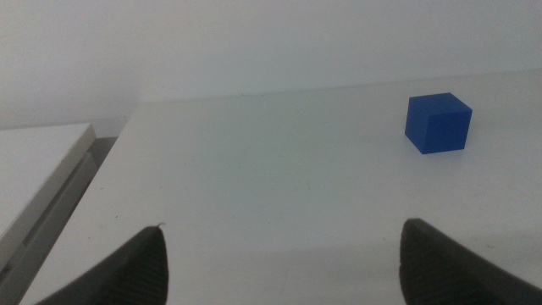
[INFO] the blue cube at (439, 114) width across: 3 inches
